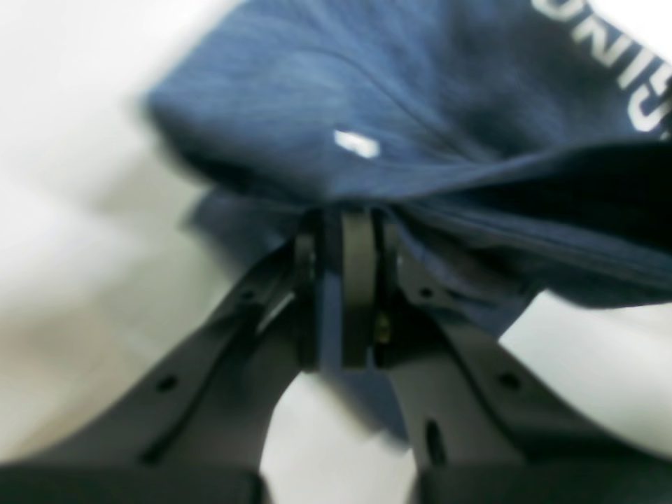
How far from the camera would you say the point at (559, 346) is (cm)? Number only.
20.8
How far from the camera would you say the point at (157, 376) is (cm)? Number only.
6.5
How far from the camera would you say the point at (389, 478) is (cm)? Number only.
17.7
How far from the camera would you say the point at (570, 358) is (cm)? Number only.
20.8
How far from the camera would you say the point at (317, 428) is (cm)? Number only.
17.6
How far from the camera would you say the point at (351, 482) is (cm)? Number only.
17.4
